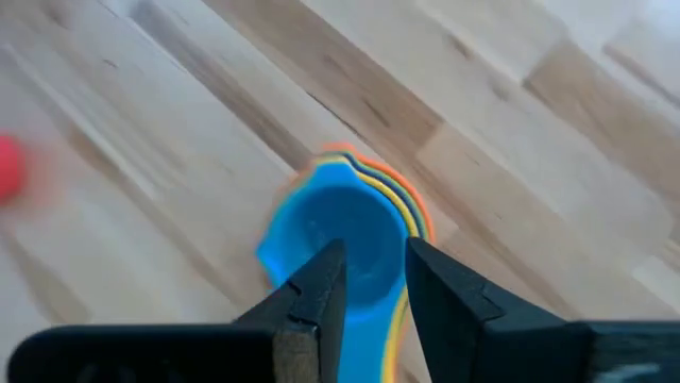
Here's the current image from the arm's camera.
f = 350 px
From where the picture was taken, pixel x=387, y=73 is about twenty-two centimetres away.
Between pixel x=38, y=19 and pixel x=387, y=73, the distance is twenty-eight centimetres.
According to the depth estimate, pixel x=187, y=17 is twenty-five centimetres from the camera.
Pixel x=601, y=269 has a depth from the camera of twenty centimetres.
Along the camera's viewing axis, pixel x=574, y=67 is twenty centimetres out.
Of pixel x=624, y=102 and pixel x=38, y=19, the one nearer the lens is pixel x=624, y=102.
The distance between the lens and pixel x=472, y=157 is twenty-one centimetres.
